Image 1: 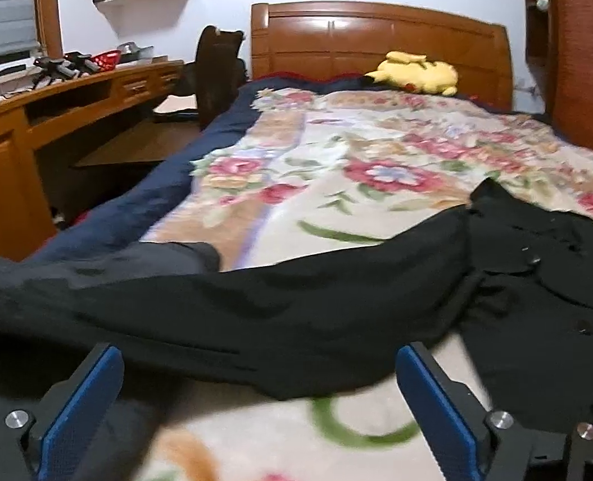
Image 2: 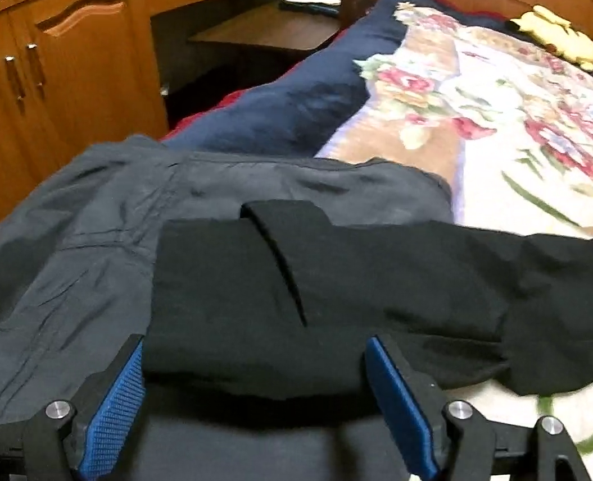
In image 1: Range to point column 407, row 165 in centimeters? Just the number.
64.6

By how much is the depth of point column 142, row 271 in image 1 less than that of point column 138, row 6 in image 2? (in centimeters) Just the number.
34.9

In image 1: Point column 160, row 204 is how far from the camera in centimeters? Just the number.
48.5

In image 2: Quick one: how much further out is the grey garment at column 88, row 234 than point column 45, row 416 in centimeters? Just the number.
9.9

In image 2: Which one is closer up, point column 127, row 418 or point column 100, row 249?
point column 127, row 418

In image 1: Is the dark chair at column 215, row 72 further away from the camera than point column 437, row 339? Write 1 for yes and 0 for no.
1

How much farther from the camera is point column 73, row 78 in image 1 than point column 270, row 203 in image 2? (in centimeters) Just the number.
81.2

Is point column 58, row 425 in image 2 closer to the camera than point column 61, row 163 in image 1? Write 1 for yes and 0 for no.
1

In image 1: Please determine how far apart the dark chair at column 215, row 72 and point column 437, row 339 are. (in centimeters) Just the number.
112.1

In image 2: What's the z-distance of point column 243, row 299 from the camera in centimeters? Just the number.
13.3

